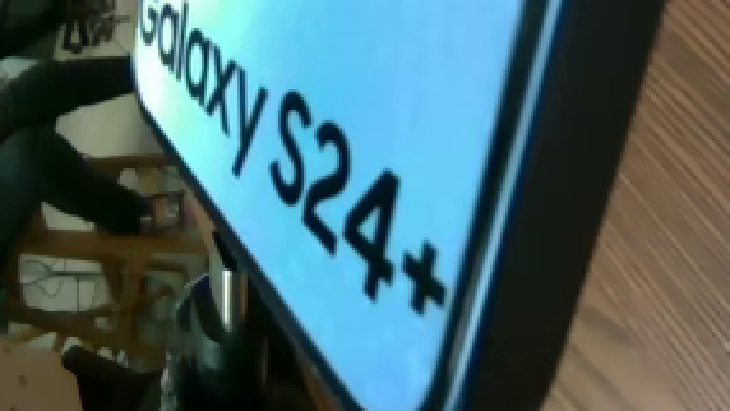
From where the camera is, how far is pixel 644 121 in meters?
0.323

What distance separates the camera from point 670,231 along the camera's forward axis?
0.314 meters

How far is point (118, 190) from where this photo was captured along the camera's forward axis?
85.19 inches

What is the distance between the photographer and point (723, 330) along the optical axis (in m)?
0.298

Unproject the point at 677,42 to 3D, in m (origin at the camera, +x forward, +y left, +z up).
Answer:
(0.313, -0.112, 0.060)

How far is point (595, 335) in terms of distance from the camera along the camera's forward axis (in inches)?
13.33

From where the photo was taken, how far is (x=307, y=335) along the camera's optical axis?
0.078m

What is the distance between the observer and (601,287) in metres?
0.338

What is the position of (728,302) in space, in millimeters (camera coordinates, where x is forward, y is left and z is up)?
(296, -118, -31)

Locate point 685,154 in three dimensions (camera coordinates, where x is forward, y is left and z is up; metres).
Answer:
(0.309, -0.111, 0.019)

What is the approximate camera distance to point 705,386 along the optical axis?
0.994 feet

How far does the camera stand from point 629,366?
32.7 cm
